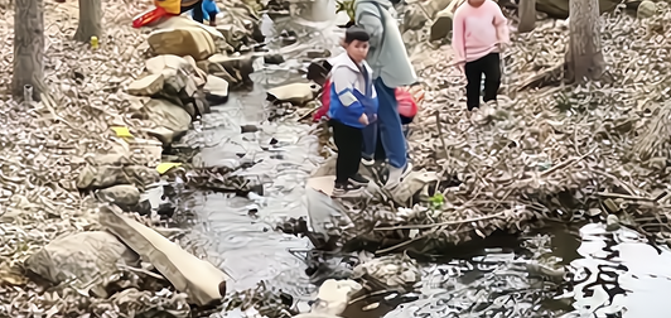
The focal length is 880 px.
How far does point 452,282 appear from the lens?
404 cm

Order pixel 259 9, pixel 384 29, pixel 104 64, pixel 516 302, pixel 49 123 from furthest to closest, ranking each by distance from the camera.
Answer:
pixel 259 9, pixel 104 64, pixel 49 123, pixel 384 29, pixel 516 302

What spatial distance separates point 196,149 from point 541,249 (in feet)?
8.24

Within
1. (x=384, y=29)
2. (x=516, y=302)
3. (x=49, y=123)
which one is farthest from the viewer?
(x=49, y=123)

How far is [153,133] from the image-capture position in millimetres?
5826

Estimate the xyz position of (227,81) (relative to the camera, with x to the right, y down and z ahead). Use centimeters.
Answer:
(-88, -63, 710)

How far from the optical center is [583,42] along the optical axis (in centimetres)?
579

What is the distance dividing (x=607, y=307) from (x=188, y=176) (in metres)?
2.63

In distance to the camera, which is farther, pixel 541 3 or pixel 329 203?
pixel 541 3

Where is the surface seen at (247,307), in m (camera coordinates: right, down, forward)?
(-0.39, 0.66, 3.89)

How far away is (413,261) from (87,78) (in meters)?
3.19

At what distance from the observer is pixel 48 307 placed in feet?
12.2

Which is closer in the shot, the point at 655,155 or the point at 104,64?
the point at 655,155

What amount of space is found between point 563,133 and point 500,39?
0.69m

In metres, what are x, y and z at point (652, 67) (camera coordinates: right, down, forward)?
(2.07, -0.60, 5.75)

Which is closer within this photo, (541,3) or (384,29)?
(384,29)

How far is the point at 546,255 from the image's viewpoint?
13.9 ft

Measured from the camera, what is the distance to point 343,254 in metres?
4.34

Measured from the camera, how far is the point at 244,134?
20.0 feet

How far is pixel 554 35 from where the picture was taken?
6.70 metres

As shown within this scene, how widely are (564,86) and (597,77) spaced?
0.72 feet

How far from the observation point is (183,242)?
4455 mm

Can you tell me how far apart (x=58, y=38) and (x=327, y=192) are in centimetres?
346
